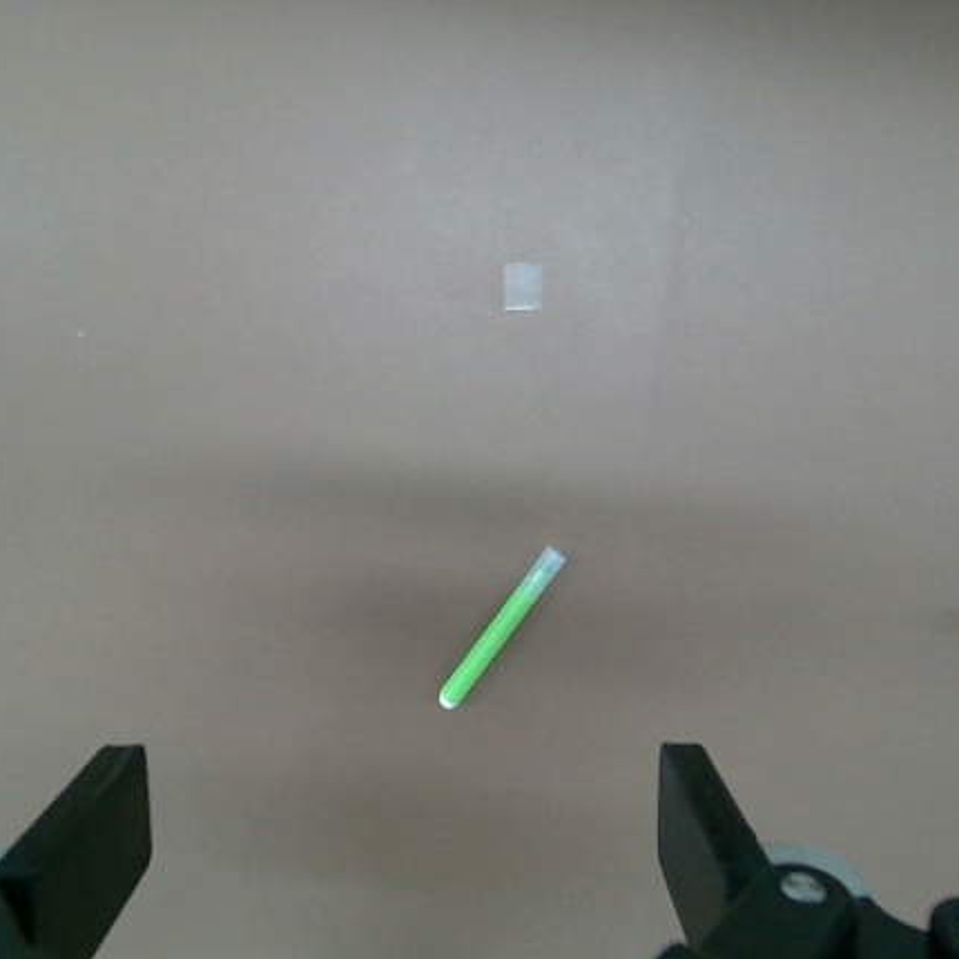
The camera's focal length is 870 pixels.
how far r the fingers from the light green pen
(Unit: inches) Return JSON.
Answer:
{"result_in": 16.8}
